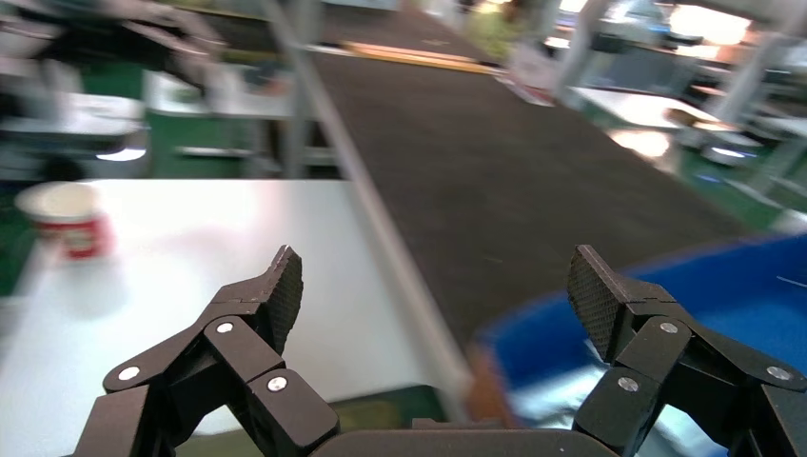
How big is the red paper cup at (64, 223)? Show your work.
Real span ≈ 11.9 cm
Opposite edges: (50, 182), (76, 258)
Span in pixels = √((76 − 50)² + (258 − 182)²) = 80 px
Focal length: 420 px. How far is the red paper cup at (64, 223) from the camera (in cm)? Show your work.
Distance = focal length × real span ÷ span in pixels = 420 × 11.9 ÷ 80 = 62.5 cm
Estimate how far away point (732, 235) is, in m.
0.68
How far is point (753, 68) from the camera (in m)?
3.24
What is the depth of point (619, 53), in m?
3.42
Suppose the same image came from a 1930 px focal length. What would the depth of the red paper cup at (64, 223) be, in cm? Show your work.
Distance = focal length × real span ÷ span in pixels = 1930 × 11.9 ÷ 80 = 287.1 cm
